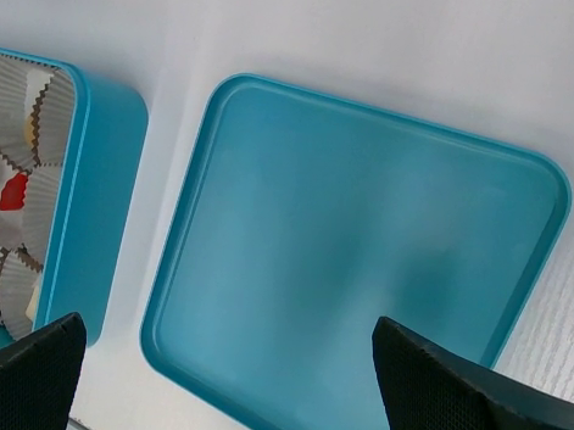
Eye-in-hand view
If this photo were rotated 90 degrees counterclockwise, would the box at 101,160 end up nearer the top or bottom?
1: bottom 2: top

1

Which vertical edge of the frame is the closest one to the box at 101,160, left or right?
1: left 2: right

1

